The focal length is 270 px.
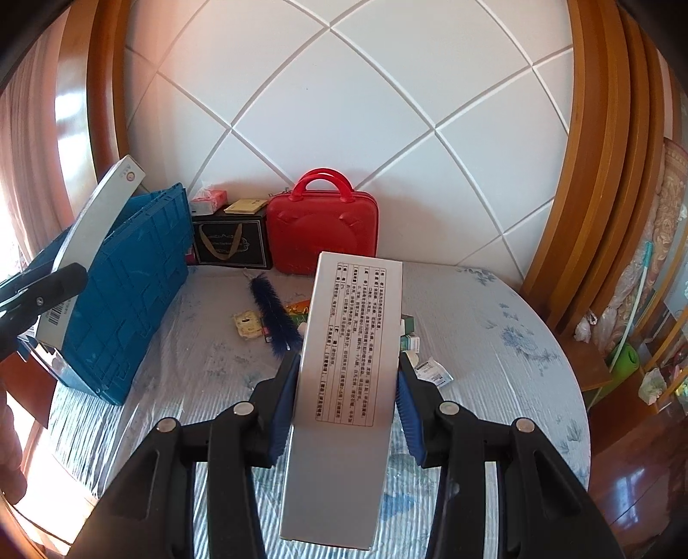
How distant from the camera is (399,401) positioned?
10.1 centimetres

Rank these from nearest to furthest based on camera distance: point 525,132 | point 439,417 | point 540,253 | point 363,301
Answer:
point 439,417, point 363,301, point 525,132, point 540,253

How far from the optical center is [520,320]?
0.65m

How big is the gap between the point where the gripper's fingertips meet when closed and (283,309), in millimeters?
525

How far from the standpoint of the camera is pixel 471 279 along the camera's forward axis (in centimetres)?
80.5

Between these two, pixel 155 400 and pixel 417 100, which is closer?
pixel 155 400

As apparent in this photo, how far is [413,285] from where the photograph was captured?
2.525 ft

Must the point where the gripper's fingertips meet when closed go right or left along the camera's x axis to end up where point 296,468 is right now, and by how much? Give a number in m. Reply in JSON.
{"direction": "left", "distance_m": 0.021}

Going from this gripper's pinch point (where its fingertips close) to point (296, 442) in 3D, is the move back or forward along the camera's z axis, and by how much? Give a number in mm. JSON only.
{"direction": "back", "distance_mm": 35}

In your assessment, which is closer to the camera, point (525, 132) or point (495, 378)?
point (495, 378)

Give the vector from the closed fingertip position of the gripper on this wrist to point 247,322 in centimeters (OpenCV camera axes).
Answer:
(-23.3, 3.9, 46.9)

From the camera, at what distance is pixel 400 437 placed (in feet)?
1.37

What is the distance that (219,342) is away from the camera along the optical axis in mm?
574

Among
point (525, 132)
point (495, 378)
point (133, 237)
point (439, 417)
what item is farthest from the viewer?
point (525, 132)

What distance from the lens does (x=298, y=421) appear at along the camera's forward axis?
0.317 ft

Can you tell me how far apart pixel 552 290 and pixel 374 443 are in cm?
101.7

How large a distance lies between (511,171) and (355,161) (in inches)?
19.47

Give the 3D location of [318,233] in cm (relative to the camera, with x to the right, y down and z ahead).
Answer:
(-6.6, -14.7, 66.6)

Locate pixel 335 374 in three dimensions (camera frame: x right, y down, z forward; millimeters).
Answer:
(-4, 34, 104)

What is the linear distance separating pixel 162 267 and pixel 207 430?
2.083ft

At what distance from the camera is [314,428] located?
0.315 feet

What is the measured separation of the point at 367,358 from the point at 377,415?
0.080 feet

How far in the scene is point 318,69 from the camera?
530 mm

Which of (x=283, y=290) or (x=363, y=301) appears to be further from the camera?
(x=283, y=290)

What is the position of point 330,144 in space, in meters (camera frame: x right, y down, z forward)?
(-0.039, -0.418, 0.675)

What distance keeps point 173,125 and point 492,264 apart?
48.60 inches

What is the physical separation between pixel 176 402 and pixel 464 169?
959 mm
